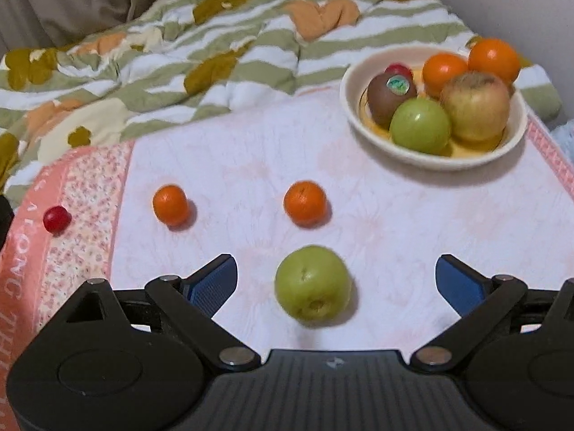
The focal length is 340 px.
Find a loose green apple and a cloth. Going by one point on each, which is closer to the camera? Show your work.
Loose green apple: at (313, 284), depth ≈ 20.6 cm
Cloth: at (248, 154), depth ≈ 33.9 cm
Depths: 20.6 < 33.9
Closer: loose green apple
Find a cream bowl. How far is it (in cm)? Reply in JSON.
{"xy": [432, 161], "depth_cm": 27.5}
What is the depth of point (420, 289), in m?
0.24
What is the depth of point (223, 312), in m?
0.24
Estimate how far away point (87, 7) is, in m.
0.95
